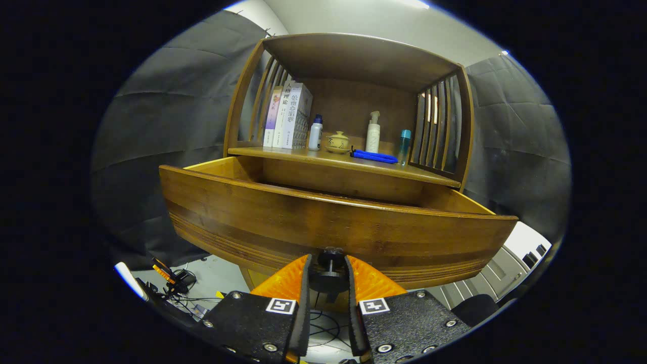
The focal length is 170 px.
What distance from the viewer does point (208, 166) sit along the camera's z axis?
0.249m

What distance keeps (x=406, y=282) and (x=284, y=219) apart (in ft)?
0.538

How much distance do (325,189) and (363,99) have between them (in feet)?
1.483

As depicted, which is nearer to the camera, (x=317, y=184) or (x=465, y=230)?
(x=465, y=230)

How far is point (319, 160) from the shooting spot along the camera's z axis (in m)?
0.304

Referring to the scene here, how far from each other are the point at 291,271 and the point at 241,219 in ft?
0.288

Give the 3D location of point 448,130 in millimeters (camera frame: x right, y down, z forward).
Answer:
(327, -181, 334)

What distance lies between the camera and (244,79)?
26.4cm

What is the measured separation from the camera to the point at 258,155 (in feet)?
1.045

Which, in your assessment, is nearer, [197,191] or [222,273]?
[197,191]

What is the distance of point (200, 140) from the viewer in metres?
0.680

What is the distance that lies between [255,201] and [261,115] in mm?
402

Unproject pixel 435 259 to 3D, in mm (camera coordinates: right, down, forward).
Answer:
(129, 96, 148)

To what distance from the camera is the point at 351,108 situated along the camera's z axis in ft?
1.899

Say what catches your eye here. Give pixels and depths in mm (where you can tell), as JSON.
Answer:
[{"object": "books", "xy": [289, 115], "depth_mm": 444}, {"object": "drawer", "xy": [333, 230], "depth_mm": 148}, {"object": "knob", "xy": [329, 273]}]

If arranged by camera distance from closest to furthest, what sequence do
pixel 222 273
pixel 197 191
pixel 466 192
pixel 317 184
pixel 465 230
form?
pixel 465 230
pixel 197 191
pixel 317 184
pixel 222 273
pixel 466 192

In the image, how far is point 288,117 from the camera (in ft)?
1.462

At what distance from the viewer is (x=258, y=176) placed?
43.9 centimetres
